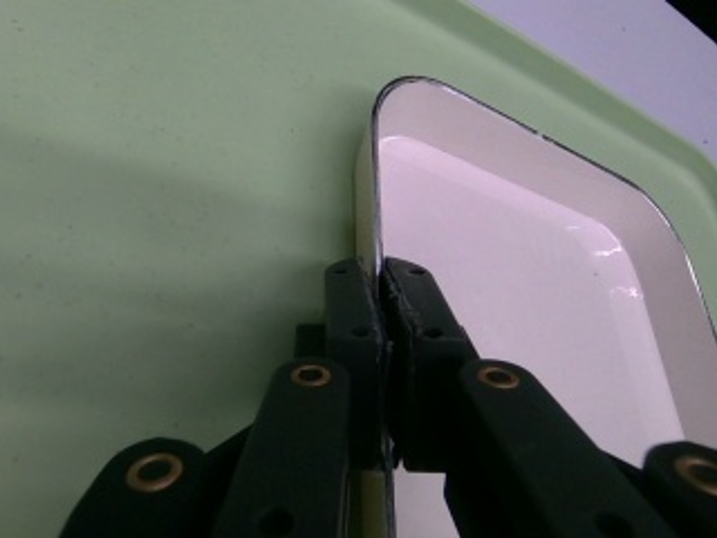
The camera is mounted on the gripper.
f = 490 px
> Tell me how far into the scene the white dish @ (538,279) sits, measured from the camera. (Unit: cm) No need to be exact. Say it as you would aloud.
seventeen centimetres
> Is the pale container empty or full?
Empty
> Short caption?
Gripper grasping a white tray's edge
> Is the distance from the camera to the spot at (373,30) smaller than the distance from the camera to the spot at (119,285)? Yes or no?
no
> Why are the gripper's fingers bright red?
The gripper's fingers are black, not bright red.
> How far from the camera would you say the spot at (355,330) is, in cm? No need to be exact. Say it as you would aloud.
eight centimetres
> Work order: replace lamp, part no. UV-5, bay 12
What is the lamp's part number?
UV-5
